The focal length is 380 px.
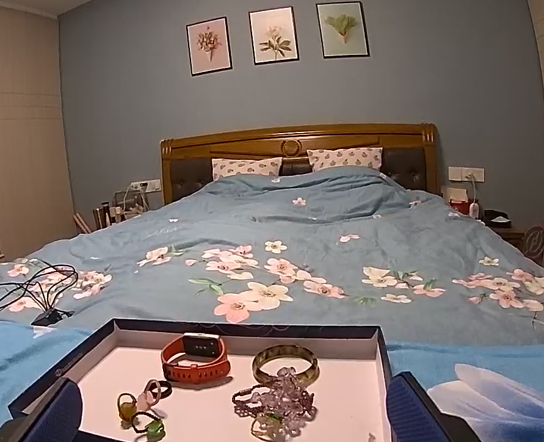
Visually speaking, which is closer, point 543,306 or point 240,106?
point 543,306

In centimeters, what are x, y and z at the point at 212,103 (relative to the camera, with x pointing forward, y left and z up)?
(246.2, 38.6, 81.2)

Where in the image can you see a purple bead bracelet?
(279, 397)

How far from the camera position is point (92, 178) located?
2772mm

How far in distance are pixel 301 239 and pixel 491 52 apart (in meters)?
2.04

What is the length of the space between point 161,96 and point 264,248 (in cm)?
196.1

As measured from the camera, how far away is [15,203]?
223.8 cm

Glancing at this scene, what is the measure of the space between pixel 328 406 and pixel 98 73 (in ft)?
9.89

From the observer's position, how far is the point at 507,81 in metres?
2.01

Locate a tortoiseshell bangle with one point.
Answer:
[285,363]

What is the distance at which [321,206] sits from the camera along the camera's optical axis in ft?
5.75

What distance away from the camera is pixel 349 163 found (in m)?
2.10

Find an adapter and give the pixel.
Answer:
(49, 317)

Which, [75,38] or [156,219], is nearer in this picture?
[156,219]

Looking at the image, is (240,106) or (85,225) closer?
(240,106)

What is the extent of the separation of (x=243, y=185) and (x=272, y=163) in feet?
0.91

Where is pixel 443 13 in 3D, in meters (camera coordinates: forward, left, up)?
(2.022, -1.151, 1.406)

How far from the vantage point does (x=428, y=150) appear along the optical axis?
215.6cm

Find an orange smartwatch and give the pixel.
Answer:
(195,359)

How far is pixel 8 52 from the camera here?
207.7 cm

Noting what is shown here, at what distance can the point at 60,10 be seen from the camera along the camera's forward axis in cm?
246.5
